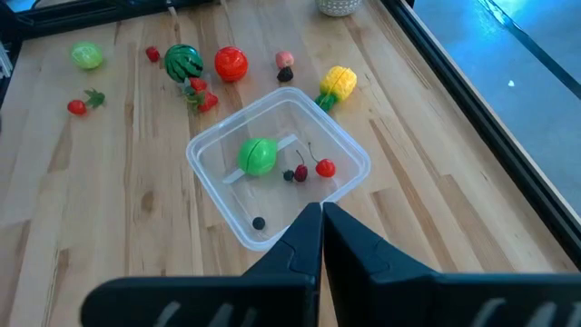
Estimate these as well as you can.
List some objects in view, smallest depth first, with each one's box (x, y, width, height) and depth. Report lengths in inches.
toy blueberry: [252, 217, 13, 14], 14.4 in
green toy fruit: [238, 138, 39, 38], 14.8 in
clear plastic container: [186, 87, 184, 164], 15.0 in
red toy cherry: [309, 143, 27, 35], 15.2 in
red toy cherry: [294, 150, 14, 33], 15.4 in
yellow toy pineapple: [315, 66, 42, 46], 17.5 in
toy watermelon: [164, 45, 39, 38], 18.1 in
red toy strawberry: [189, 77, 18, 16], 18.1 in
red toy strawberry: [198, 91, 20, 21], 18.2 in
red toy tomato: [67, 100, 20, 15], 18.6 in
red toy tomato: [214, 46, 34, 36], 18.7 in
green toy fruit: [70, 42, 33, 27], 20.1 in
red toy strawberry: [145, 46, 15, 17], 20.9 in

